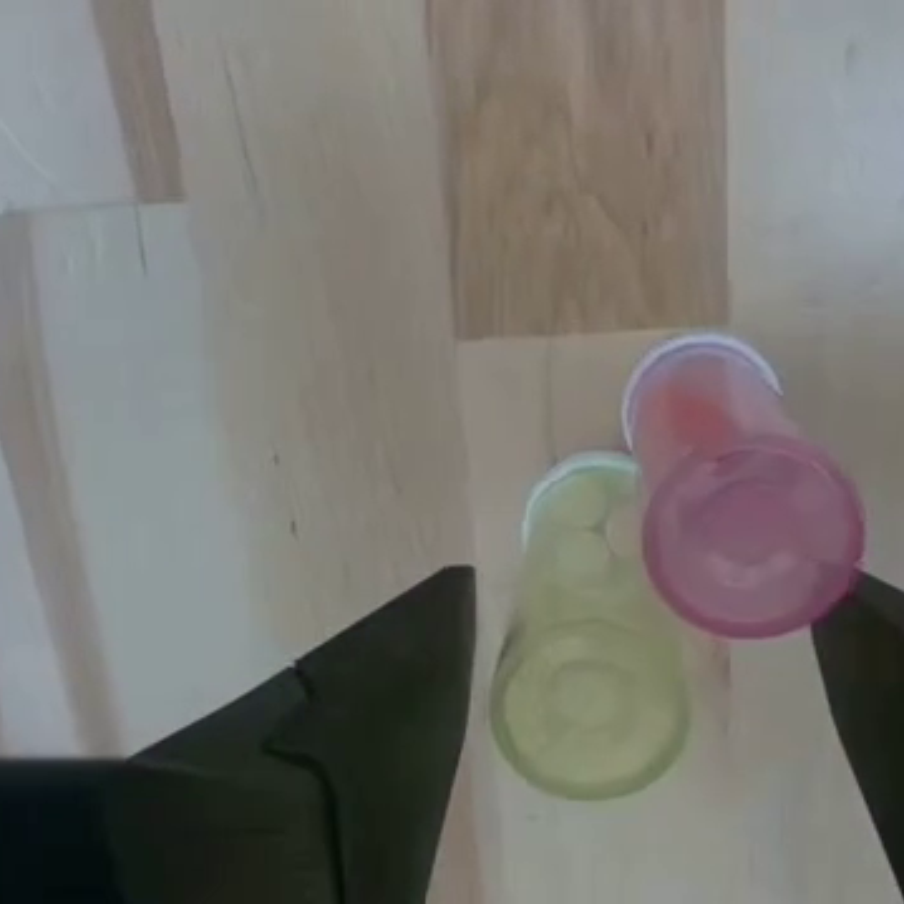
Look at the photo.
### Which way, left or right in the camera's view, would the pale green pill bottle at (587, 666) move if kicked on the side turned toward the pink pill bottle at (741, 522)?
left

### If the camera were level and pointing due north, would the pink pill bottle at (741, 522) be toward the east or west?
east

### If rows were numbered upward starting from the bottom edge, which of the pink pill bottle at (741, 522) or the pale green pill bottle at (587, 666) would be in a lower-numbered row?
the pale green pill bottle

